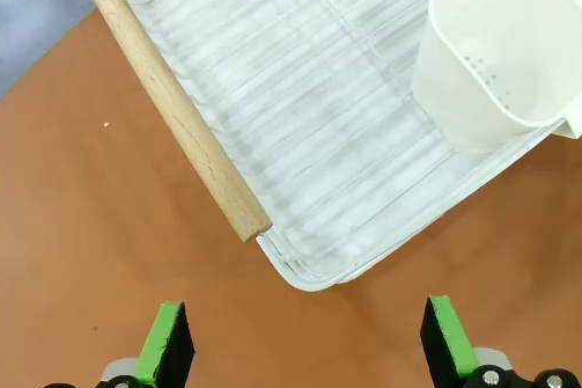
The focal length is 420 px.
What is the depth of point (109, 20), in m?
0.183
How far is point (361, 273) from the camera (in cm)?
29.3
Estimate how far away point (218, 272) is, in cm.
30.4
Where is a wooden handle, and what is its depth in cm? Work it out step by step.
Location: (164, 101)
Edge pixels: (141, 84), (168, 67)
Apparent size = √((168 - 141)² + (84 - 67)²) = 32 px
Real size ≈ 1.4 cm
Distance from the camera = focal length · real size / apparent size = 420 · 1.4 / 32 = 18.4 cm
